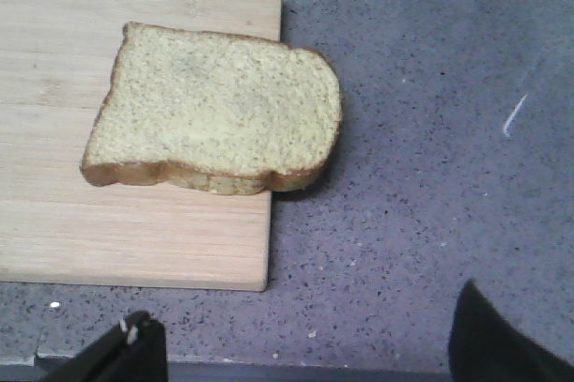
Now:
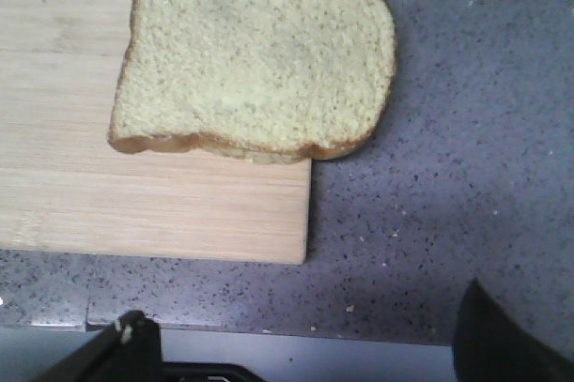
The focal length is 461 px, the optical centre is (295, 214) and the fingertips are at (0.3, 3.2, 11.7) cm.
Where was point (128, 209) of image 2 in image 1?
[92, 234]
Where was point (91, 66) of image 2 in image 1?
[71, 115]
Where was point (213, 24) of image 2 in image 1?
[184, 80]
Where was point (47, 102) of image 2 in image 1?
[25, 144]
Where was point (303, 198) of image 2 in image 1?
[264, 224]
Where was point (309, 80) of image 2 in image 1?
[268, 121]
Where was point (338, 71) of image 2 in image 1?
[292, 116]
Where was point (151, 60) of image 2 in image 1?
[127, 105]
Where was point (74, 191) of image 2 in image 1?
[41, 219]
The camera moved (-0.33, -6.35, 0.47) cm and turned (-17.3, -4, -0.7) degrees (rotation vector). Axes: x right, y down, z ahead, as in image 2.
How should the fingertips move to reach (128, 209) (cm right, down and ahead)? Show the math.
Same point in image 1: (92, 234)
Lens distortion: small
With the camera's turn undone = (92, 234) rotated by (17.3, 4, 0.7) degrees = (124, 91)
Parallax in y = 91 - 209 = -118 px
Pixels from centre = 91 - 214 = -123 px
Depth = (focal length * move down - pixels from centre * move ahead) / parallax = (461 * (-6.35) - (-123) * 0.47) / (-118) = (-2927.35 - (-57.81)) / (-118) = -2869.54 / (-118) = 24.3 cm
Right of the camera = (x - centre x) * depth / focal length = (128 - 295) * 24.3 / 461 = -8.8 cm
Down from the camera = (y - centre y) * depth / focal length = (209 - 214) * 24.3 / 461 = -0.3 cm
Offset = (right, down, depth) - fingertips = (-8.8, -0.3, 24.3) - (0.3, 3.2, 11.7) = (-9.1, -3.5, 12.6) cm
Between the fingers? no
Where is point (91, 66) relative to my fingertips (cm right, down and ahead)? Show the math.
Same point in image 1: (71, 115)
Lens distortion: small
With the camera's turn undone = (71, 115) rotated by (17.3, 4, 0.7) degrees = (88, -43)
Parallax in y = -43 - 66 = -109 px
Pixels from centre = -43 - 214 = -257 px
Depth = (focal length * move down - pixels from centre * move ahead) / parallax = (461 * (-6.35) - (-257) * 0.47) / (-109) = (-2927.35 - (-120.79)) / (-109) = -2806.56 / (-109) = 25.7 cm
Right of the camera = (x - centre x) * depth / focal length = (91 - 295) * 25.7 / 461 = -11.4 cm
Down from the camera = (y - centre y) * depth / focal length = (66 - 214) * 25.7 / 461 = -8.3 cm
Offset = (right, down, depth) - fingertips = (-11.4, -8.3, 25.7) - (0.3, 3.2, 11.7) = (-11.7, -11.5, 14.0) cm
Between the fingers? no
